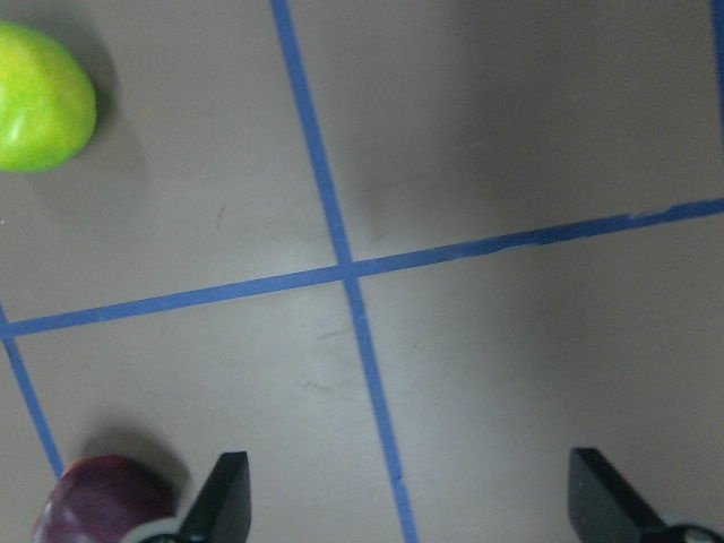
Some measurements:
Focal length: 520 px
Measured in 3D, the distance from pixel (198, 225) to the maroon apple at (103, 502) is 18 cm.
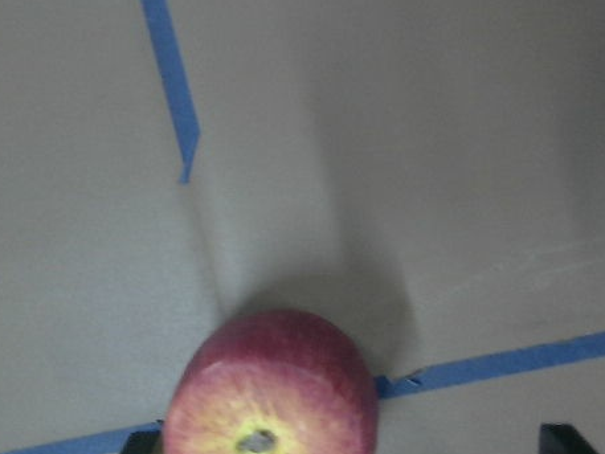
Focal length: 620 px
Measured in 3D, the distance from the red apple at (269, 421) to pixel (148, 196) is 10 cm.
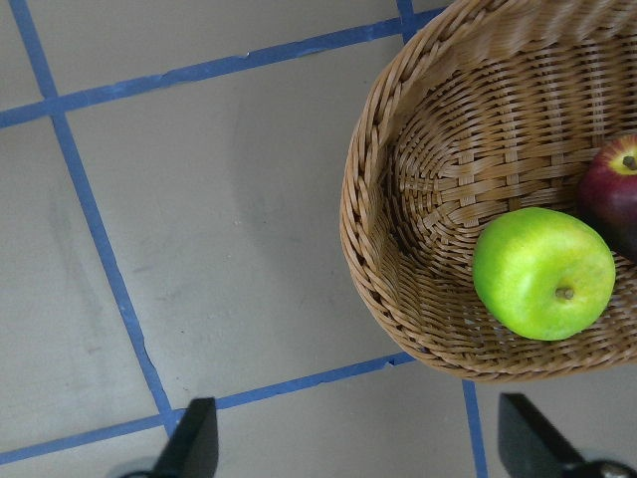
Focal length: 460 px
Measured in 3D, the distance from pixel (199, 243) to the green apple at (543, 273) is 22 cm.
